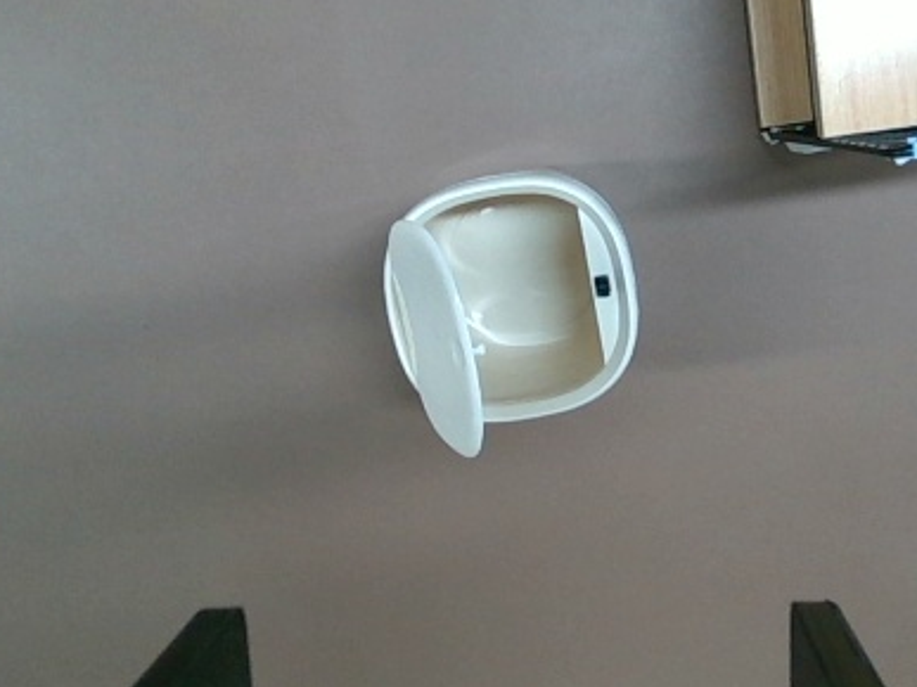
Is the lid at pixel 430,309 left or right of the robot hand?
left

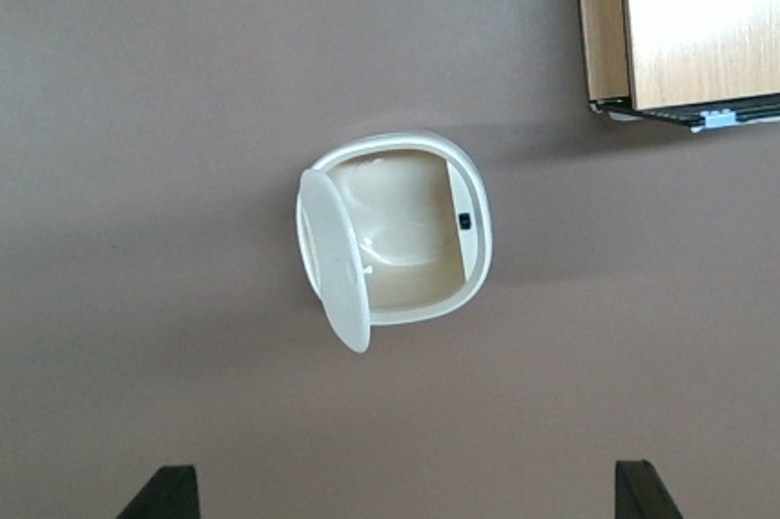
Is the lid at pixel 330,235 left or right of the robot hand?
left

